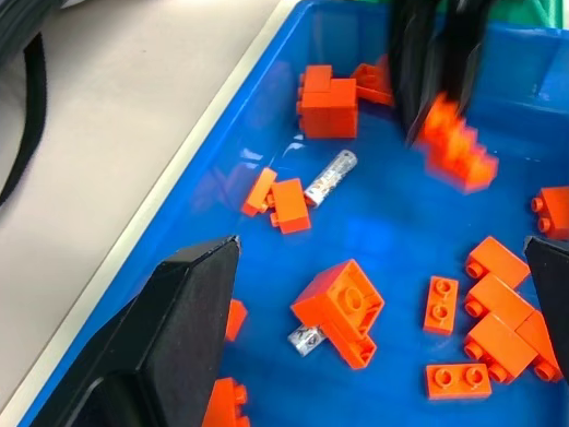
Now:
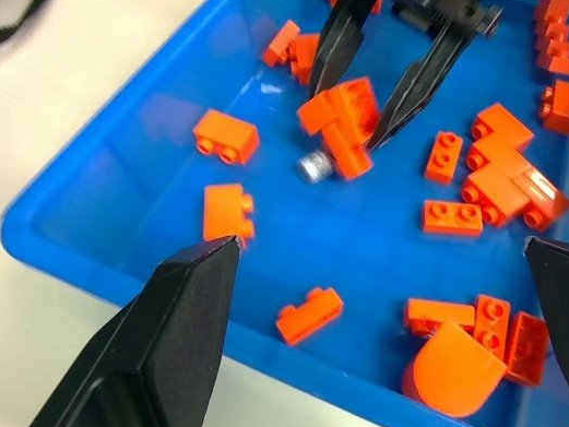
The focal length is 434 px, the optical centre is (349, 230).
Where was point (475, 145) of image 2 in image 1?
[472, 292]
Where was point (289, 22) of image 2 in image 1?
[265, 170]
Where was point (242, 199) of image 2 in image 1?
[235, 392]
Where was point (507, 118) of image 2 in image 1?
[501, 252]
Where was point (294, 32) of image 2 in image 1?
[271, 179]
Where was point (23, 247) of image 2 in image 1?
out of view
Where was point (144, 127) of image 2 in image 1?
hidden
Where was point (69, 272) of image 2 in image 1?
out of view
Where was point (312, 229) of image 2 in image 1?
[312, 412]
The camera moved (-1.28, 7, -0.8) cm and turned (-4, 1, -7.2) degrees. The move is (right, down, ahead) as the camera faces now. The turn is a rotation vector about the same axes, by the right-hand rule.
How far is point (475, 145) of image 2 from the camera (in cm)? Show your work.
In image 1: (472, 292)
Lens distortion: small
Without the rotation = (472, 292) rotated by (4, -1, 7.2) degrees = (456, 275)
Disparity in y = 275 − 145 = 130 px
Pixels from centre = 275 − 230 = 45 px
Depth = (focal length × move down − pixels from centre × move ahead) / disparity = (434 × 7 − 45 × (-0.8)) / 130 = (3038 − (-36)) / 130 = 3074 / 130 = 23.6 cm
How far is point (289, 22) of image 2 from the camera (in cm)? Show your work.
In image 1: (265, 170)
Lens distortion: small
Without the rotation = (265, 170) rotated by (4, -1, 7.2) degrees = (266, 128)
Disparity in y = 128 − 22 = 106 px
Pixels from centre = 128 − 230 = -102 px
Depth = (focal length × move down − pixels from centre × move ahead) / disparity = (434 × 7 − (-102) × (-0.8)) / 106 = (3038 − 81.6) / 106 = 2956.4 / 106 = 27.9 cm
